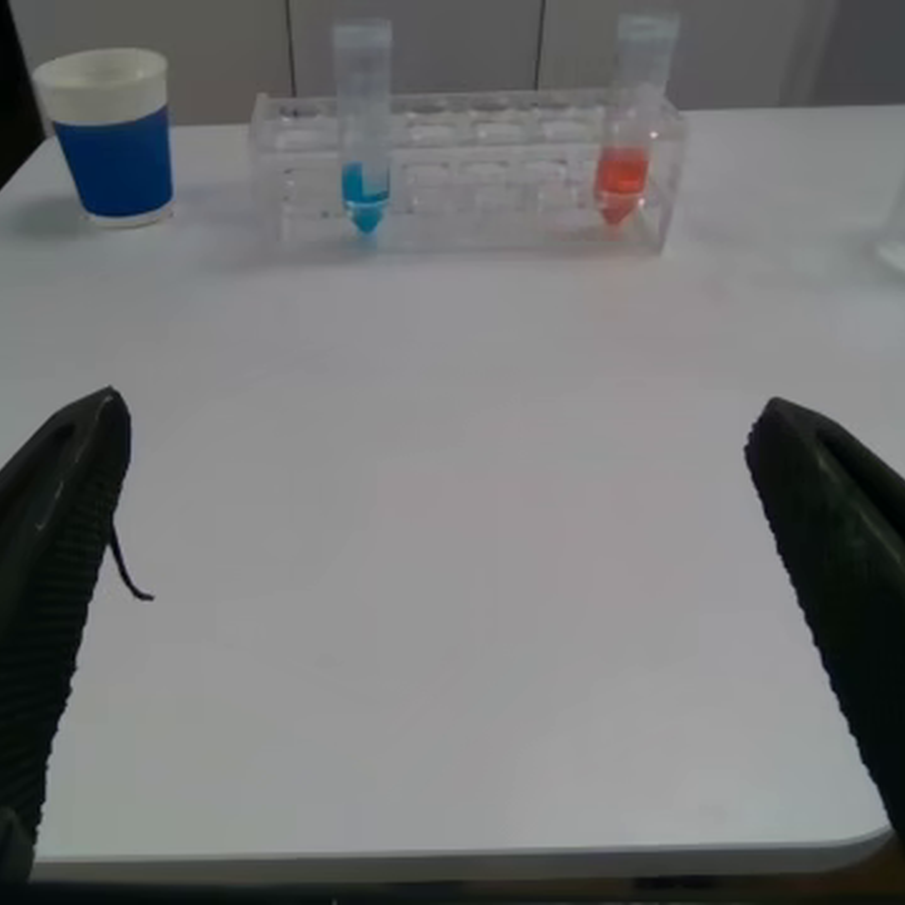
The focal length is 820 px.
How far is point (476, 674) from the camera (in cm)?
26.1
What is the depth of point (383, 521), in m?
0.315
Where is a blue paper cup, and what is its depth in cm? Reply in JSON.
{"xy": [101, 86], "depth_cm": 45.7}
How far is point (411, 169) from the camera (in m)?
0.455
